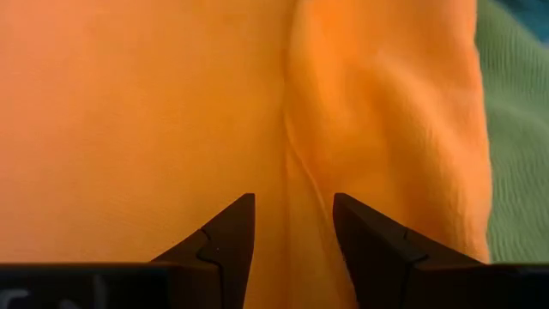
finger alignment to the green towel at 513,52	Right 127 millimetres; up 55 millimetres
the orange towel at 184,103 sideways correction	Left 53 millimetres
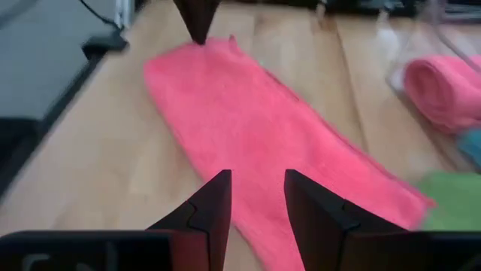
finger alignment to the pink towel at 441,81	Right 201 millimetres; up 21 millimetres
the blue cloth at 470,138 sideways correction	Right 220 millimetres
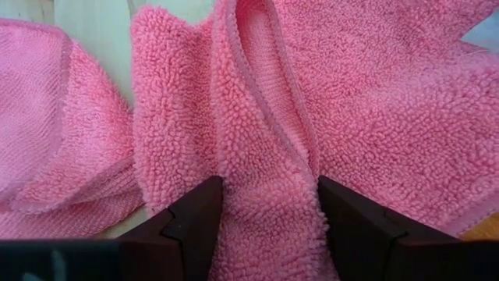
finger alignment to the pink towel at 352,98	Right 40 millimetres; up 32 millimetres
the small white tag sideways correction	Right 106 millimetres
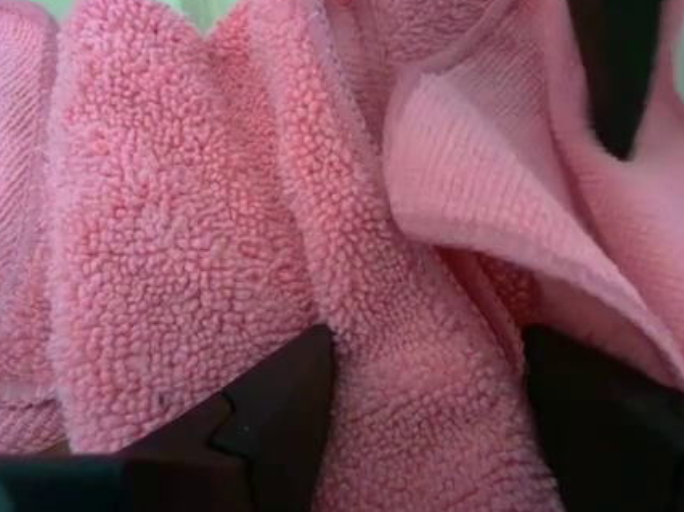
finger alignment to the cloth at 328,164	Left 22 millimetres; up 36 millimetres
